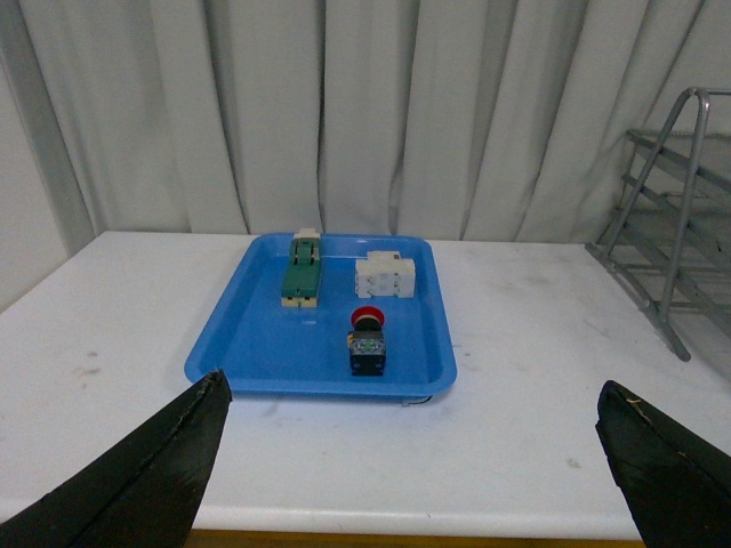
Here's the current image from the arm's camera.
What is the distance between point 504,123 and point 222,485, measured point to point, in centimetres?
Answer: 54.4 centimetres
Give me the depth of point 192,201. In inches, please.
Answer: 27.2 inches
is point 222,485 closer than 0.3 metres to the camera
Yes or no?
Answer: no
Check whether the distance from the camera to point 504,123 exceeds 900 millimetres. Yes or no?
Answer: no
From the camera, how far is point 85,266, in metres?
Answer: 0.661 metres
